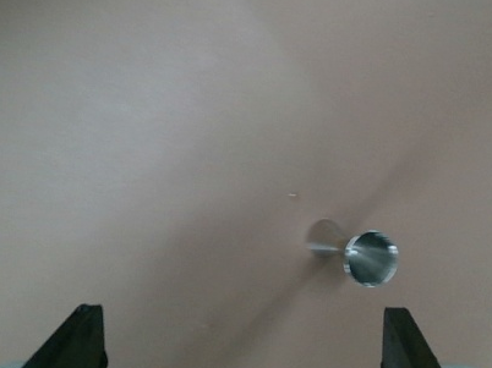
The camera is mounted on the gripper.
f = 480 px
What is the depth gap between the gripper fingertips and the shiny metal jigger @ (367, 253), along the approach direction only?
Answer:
About 9.7 inches.
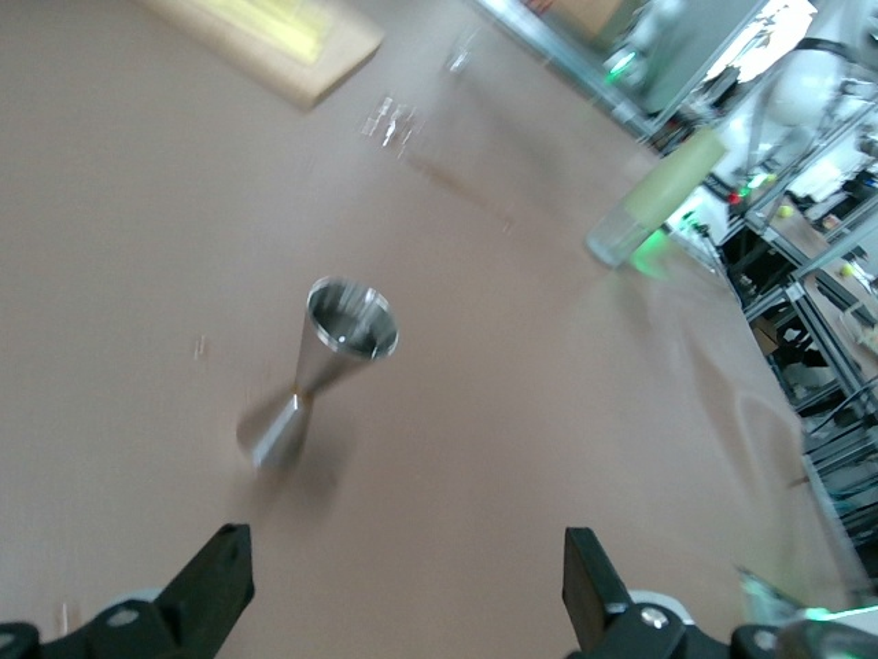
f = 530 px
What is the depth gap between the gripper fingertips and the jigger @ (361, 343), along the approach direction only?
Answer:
About 4.4 inches.
